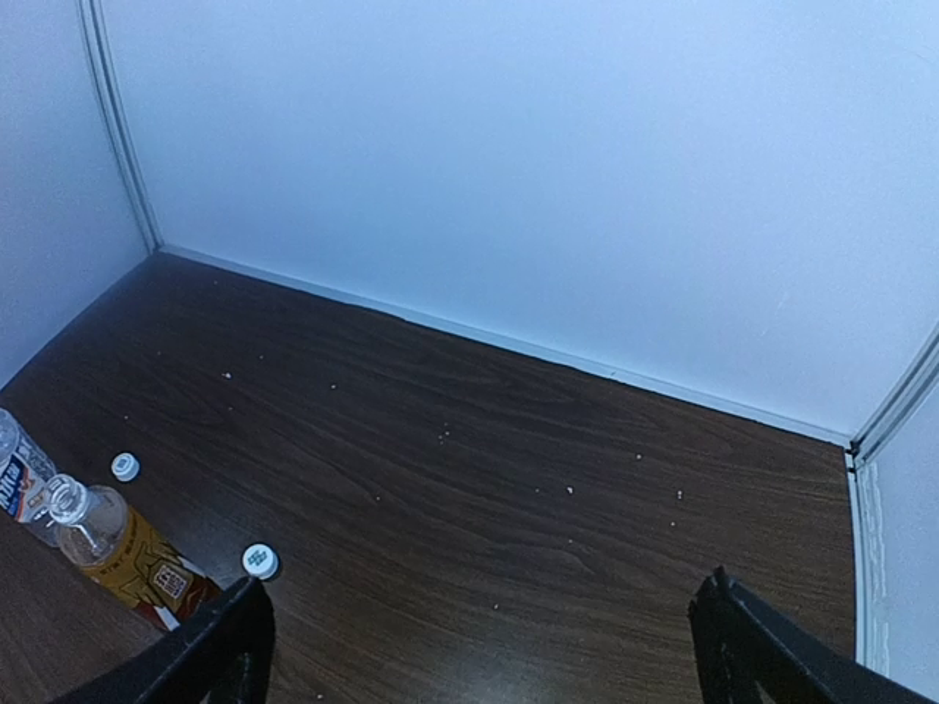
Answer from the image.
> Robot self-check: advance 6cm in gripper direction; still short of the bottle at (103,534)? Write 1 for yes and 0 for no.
1
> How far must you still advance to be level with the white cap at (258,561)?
20.9cm
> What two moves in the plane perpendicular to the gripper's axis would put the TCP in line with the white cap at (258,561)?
19.1cm to the left, 23.3cm down
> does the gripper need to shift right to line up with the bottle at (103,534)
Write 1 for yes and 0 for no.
0
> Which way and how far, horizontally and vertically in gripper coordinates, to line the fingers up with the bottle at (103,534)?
24.3cm to the left, 12.1cm down
